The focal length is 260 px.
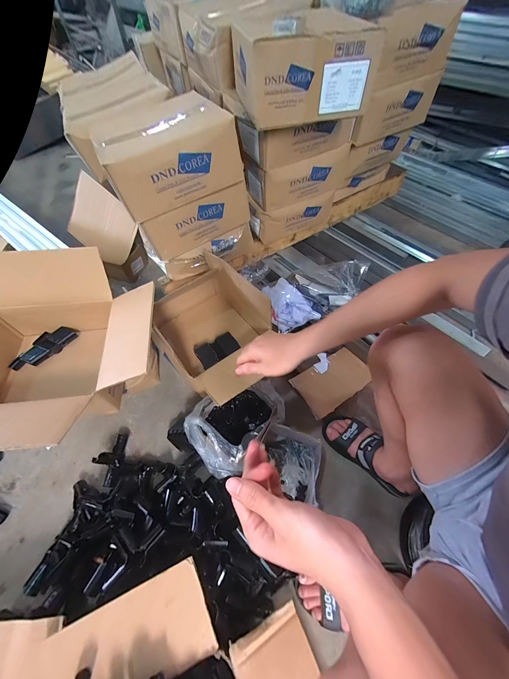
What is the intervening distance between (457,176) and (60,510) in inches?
88.39

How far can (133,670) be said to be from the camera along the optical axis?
1.357 feet

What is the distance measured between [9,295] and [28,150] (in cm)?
183.6

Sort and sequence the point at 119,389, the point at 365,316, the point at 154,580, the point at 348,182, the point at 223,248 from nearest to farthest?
the point at 365,316, the point at 154,580, the point at 119,389, the point at 223,248, the point at 348,182

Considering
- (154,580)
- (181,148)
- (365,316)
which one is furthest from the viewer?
(181,148)

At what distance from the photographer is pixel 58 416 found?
49.0 cm

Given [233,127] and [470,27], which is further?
[470,27]

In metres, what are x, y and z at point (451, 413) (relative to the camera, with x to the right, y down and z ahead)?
(0.298, 0.113, 0.390)

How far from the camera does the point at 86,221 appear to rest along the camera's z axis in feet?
3.297

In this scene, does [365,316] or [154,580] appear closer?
[365,316]

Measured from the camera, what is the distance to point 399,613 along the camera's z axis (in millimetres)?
204

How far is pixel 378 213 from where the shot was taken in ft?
4.174

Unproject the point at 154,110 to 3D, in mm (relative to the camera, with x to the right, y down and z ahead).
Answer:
(-269, -617, 691)

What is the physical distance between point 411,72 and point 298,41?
0.472 meters

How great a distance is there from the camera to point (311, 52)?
19.84 inches

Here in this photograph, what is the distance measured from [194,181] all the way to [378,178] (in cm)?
88.4

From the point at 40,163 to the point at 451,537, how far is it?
255.9cm

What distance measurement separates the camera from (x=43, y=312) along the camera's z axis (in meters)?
0.706

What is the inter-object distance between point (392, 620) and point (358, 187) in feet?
4.107

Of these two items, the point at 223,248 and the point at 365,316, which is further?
the point at 223,248

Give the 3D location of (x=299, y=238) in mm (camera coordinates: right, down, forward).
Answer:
(183, -416, 1055)

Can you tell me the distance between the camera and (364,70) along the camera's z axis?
0.540 metres

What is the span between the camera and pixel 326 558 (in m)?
0.206
